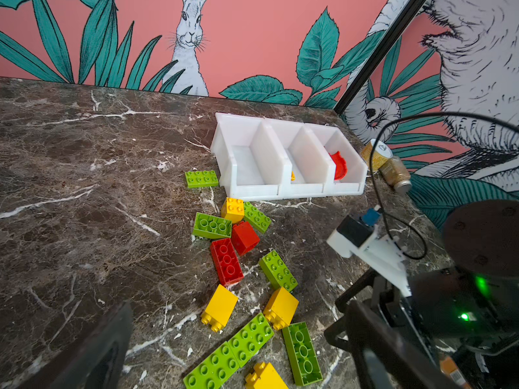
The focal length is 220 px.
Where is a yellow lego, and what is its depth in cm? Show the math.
Location: (215, 316)
Opposite edges: (208, 303), (230, 315)
Span in the image = √((230 - 208)² + (315 - 303)²) = 25 px
Actual span ≈ 3.2 cm
Distance from the camera = focal length · actual span / span in the image = 220 · 3.2 / 25 = 28.2 cm
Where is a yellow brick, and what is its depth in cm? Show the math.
Location: (232, 209)
Opposite edges: (223, 204), (244, 214)
Span in the image = √((244 - 223)² + (214 - 204)²) = 23 px
Actual span ≈ 4.0 cm
Distance from the camera = focal length · actual span / span in the image = 220 · 4.0 / 23 = 38.3 cm
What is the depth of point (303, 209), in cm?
49.1
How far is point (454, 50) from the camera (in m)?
0.61
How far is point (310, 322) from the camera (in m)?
0.35
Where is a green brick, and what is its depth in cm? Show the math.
Location: (301, 354)
Opposite edges: (288, 357), (314, 350)
Span in the image = √((314 - 288)² + (357 - 350)²) = 27 px
Actual span ≈ 3.8 cm
Distance from the camera = focal length · actual span / span in the image = 220 · 3.8 / 27 = 31.0 cm
